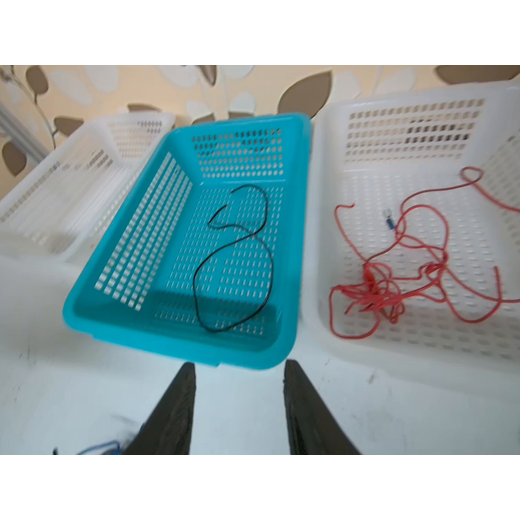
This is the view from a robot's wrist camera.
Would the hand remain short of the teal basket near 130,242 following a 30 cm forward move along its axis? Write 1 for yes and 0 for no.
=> 0
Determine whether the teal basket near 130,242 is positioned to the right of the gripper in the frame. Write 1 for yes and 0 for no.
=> 0
